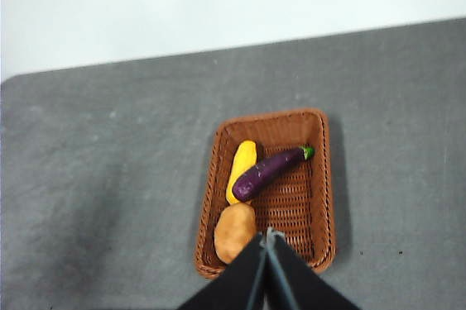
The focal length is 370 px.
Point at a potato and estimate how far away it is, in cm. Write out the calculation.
Pixel: (235, 232)
Endpoints: (215, 250), (252, 207)
Size in the image = sqrt((252 - 215)^2 + (250 - 207)^2) = 57 px
Physical size ≈ 7.8 cm
Depth = focal length * physical size / size in the image = 370 * 7.8 / 57 = 50.6 cm
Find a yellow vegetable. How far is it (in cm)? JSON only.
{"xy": [241, 169], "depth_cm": 56.9}
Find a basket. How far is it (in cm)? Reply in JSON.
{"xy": [323, 186], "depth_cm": 52.9}
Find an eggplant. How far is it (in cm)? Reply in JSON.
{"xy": [270, 173], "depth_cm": 55.3}
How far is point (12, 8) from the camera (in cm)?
84.0
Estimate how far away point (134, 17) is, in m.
0.836
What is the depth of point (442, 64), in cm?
70.3
